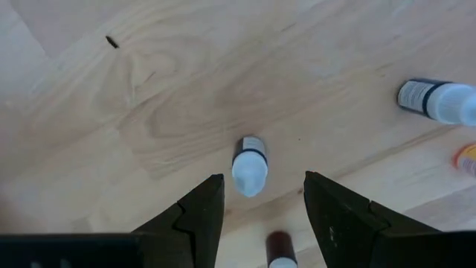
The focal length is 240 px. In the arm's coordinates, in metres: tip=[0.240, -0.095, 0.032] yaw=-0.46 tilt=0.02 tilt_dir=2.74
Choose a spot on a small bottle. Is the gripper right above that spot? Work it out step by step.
Small bottle: at (440, 100)
Going straight down, the gripper lands at: (262, 176)
Error right in the image ~ 0.078 m
Error up in the image ~ 0.033 m
Image right, in the arm's axes = (cos(yaw), sin(yaw)) = (cos(-0.46), sin(-0.46)) = (0.896, -0.444)
Image up, in the arm's axes = (-sin(yaw), cos(yaw)) = (0.444, 0.896)
Move = error right * image right + error up * image up = 0.078 * (0.896, -0.444) + 0.033 * (0.444, 0.896) = (0.085, -0.005) m
Target = tip + move = (0.240, -0.095) + (0.085, -0.005) = (0.325, -0.100) m
Length of the move = sqrt(0.085**2 + (-0.005)**2) = 0.085 m
Lined up (within 0.02 m)? 0.085 >= 0.02, so no
